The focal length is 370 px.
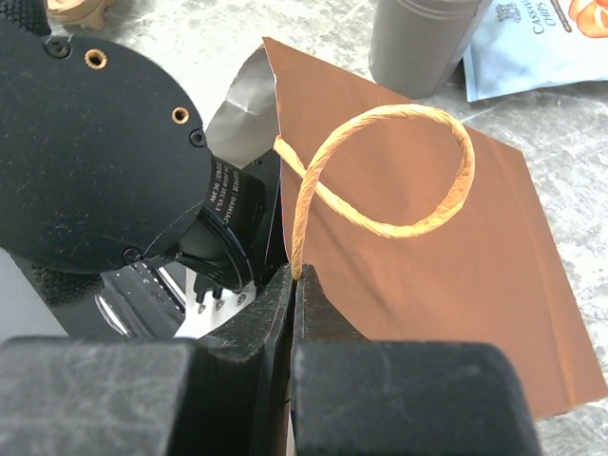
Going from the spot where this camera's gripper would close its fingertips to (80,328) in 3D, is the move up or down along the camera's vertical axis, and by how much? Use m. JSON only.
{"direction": "down", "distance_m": 0.099}

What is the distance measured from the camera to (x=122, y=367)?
1.27 inches

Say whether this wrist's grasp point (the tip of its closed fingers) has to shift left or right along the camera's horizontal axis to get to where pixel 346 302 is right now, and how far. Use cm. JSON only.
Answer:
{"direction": "right", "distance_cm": 2.0}

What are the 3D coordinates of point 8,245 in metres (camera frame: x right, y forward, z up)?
(-0.068, 0.083, -0.004)

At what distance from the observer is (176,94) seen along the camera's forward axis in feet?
0.316

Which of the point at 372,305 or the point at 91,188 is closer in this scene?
the point at 91,188

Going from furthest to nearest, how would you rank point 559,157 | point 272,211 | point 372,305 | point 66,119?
1. point 559,157
2. point 272,211
3. point 372,305
4. point 66,119

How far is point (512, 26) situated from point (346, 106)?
1.139 feet

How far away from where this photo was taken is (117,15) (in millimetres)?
494

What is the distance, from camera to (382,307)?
16.7 cm

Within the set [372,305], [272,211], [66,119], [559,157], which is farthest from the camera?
[559,157]

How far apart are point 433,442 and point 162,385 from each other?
22 millimetres

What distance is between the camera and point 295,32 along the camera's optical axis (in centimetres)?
47.1

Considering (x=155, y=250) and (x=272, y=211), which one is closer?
(x=155, y=250)

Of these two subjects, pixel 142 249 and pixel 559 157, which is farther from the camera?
pixel 559 157

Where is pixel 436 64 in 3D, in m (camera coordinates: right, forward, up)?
(0.128, 0.379, 0.166)

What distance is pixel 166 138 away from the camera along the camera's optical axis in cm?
9.7

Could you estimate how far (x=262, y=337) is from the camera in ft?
0.254

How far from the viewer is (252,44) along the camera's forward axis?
0.473 metres

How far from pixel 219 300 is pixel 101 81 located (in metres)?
0.129

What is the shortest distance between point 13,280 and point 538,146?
63.7 centimetres

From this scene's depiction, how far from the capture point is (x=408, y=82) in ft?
1.362

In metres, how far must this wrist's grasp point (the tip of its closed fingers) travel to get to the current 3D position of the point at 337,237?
0.028

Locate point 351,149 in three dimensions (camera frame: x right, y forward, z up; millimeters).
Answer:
(21, 189, 39)

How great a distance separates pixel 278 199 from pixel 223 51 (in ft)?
1.212

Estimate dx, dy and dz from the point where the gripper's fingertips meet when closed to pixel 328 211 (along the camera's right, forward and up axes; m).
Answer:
(0.013, 0.018, 0.025)
